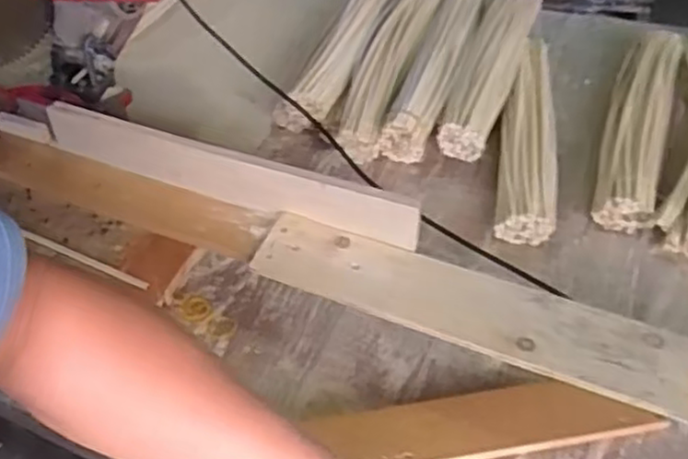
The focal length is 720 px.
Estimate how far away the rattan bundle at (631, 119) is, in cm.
93.9
